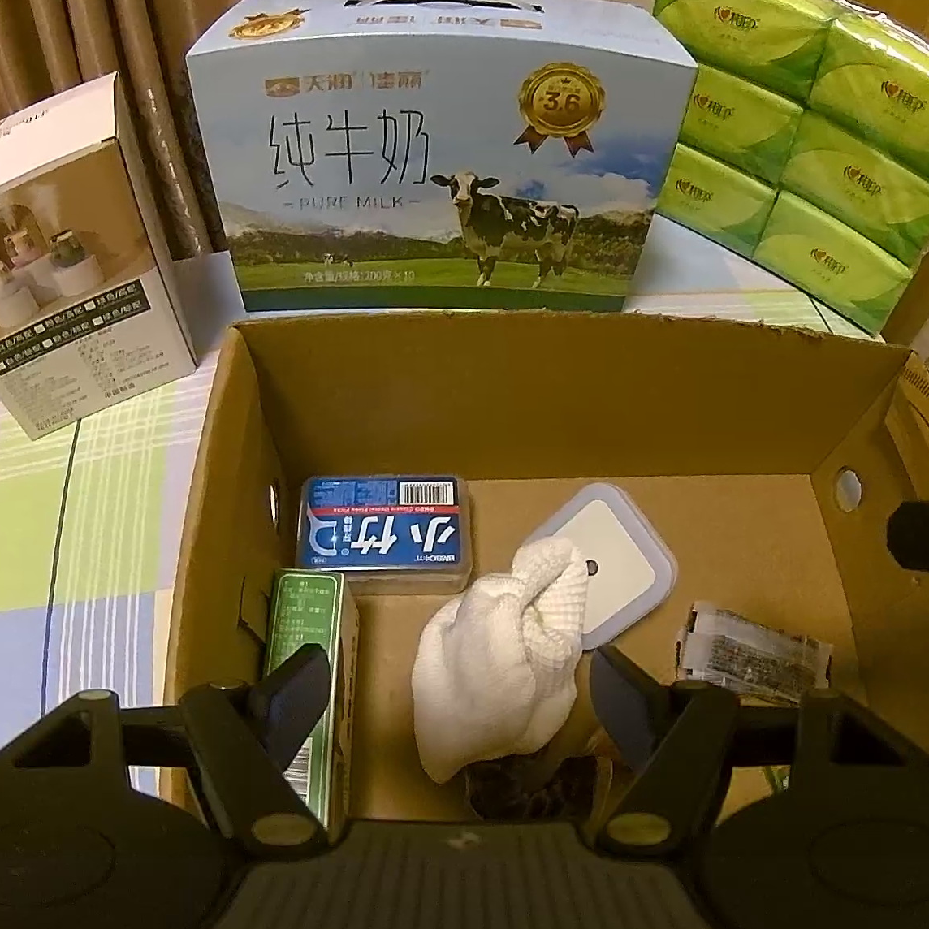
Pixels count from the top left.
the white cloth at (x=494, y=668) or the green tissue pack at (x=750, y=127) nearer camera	white cloth
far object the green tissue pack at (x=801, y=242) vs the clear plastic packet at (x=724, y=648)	green tissue pack
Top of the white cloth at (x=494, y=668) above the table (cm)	6.9
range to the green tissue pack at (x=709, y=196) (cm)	43.3
